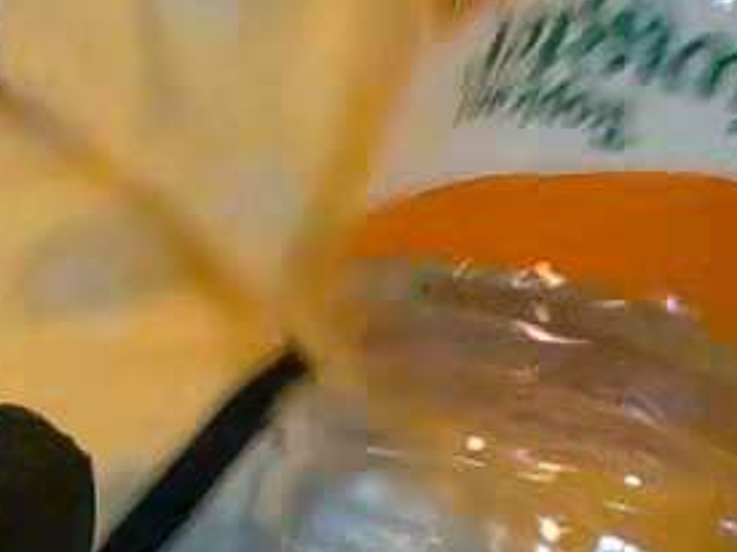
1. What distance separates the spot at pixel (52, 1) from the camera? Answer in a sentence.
The camera sees the spot at pixel (52, 1) at a depth of 13.9 centimetres.
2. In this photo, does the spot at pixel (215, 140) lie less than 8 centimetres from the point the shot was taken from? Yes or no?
no
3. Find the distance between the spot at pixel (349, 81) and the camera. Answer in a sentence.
The spot at pixel (349, 81) lies at roughly 14.6 centimetres from the camera.
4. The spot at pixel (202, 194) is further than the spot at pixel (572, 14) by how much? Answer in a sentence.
The extra depth of the spot at pixel (202, 194) over the spot at pixel (572, 14) is 2.2 centimetres.
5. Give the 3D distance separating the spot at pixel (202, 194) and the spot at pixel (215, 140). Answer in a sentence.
The 3D distance between the spot at pixel (202, 194) and the spot at pixel (215, 140) comes to 0.7 centimetres.
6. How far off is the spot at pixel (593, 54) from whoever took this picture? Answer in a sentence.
The spot at pixel (593, 54) sits 11.3 centimetres from the camera.
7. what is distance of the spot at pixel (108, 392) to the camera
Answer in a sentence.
Relative to the camera, the spot at pixel (108, 392) sits at a depth of 12.9 centimetres.
